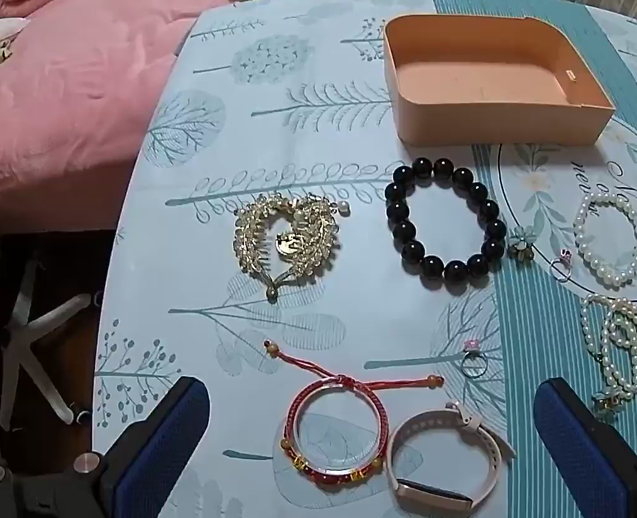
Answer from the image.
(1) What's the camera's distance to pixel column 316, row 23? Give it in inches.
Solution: 14.9 in
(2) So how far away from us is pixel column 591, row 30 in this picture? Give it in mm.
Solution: 338 mm
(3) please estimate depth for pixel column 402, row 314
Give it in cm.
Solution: 23.5 cm
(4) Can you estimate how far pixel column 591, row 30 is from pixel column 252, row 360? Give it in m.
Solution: 0.535 m
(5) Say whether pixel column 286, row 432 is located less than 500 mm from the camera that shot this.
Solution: yes
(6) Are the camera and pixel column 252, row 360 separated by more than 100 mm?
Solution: yes
